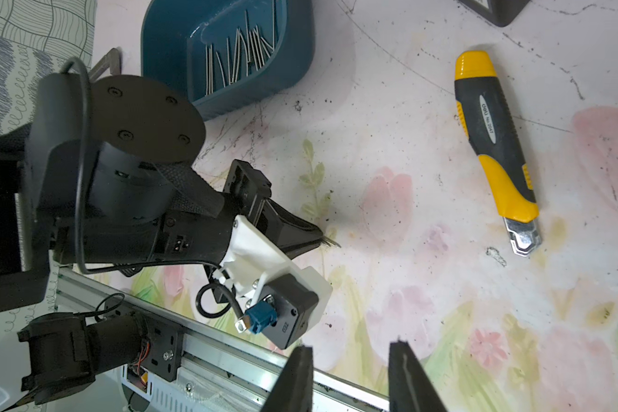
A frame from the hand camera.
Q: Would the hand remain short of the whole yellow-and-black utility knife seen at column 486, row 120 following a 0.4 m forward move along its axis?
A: No.
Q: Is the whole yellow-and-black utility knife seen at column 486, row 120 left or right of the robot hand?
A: right
